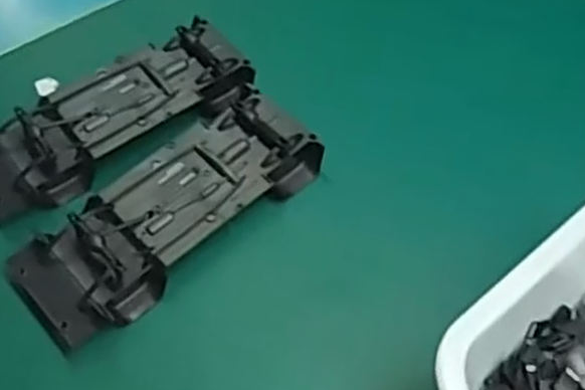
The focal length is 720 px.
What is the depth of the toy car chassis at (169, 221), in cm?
43.3
